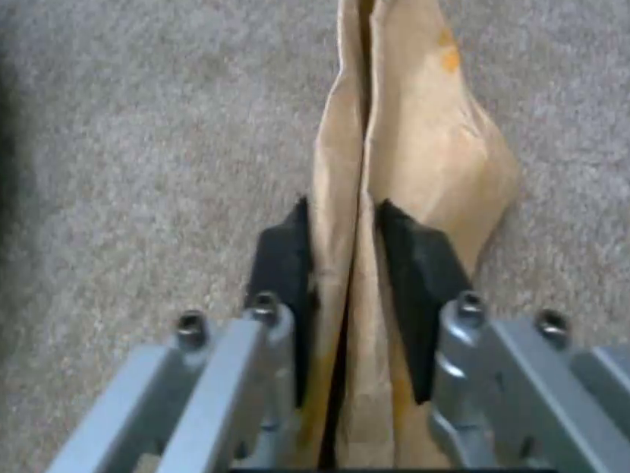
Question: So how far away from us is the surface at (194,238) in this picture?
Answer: 19.2 cm

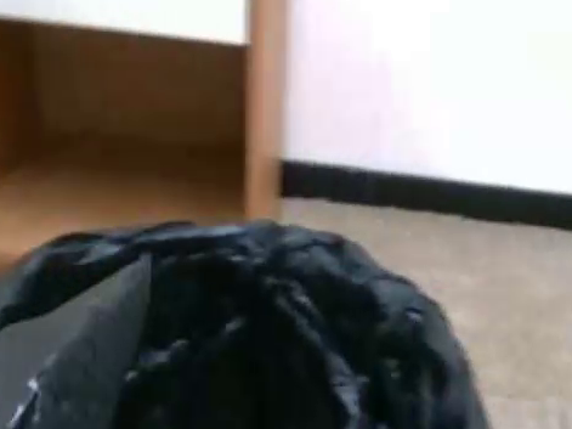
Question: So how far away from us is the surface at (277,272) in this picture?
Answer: 34.0 cm

